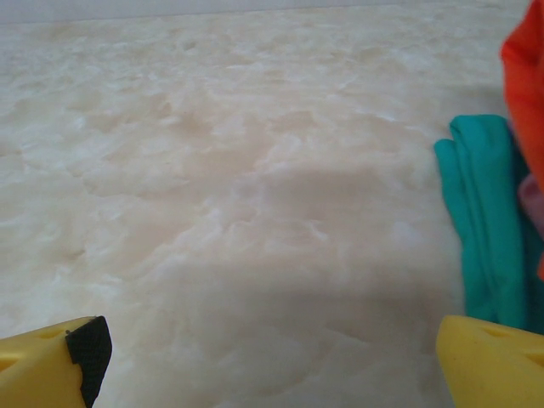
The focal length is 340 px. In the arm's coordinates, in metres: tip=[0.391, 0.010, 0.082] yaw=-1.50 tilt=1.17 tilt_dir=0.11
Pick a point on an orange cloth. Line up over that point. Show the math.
Orange cloth: pixel (522, 53)
Spot straight below the gripper: (287, 392)
Error right in the picture ≈ 0.118 m
Error up in the picture ≈ 0.121 m
Picture right, in the arm's axes = (cos(yaw), sin(yaw)) = (cos(-1.50), sin(-1.50)) = (0.071, -0.997)
Picture up, in the arm's axes = (-sin(yaw), cos(yaw)) = (0.997, 0.071)
Move = error right · picture right + error up · picture up = 0.118 · (0.071, -0.997) + 0.121 · (0.997, 0.071) = (0.129, -0.109) m
Goal = tip + move = (0.391, 0.010) + (0.129, -0.109) = (0.520, -0.099) m
Length of the move = √(0.129² + (-0.109)²) = 0.169 m
Lined up to begin with (within 0.02 m)? 0.169 ≥ 0.02, so no
